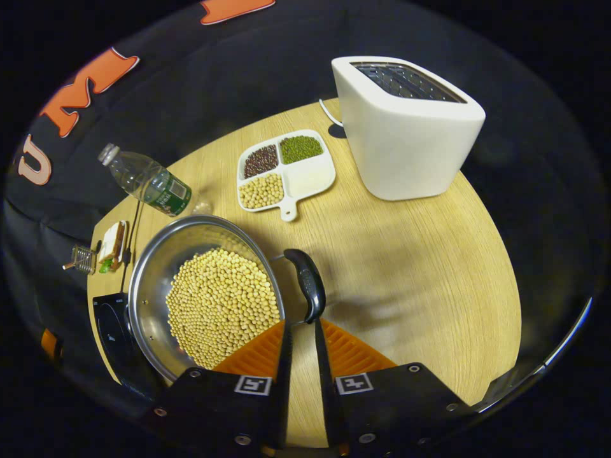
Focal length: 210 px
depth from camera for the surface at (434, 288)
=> The surface at (434, 288) sits 194 mm from the camera.
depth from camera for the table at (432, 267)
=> The table at (432, 267) sits 205 mm from the camera.
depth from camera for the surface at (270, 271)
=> The surface at (270, 271) sits 186 mm from the camera.
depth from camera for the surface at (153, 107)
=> The surface at (153, 107) sits 312 mm from the camera.
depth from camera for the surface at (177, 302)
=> The surface at (177, 302) sits 263 mm from the camera.
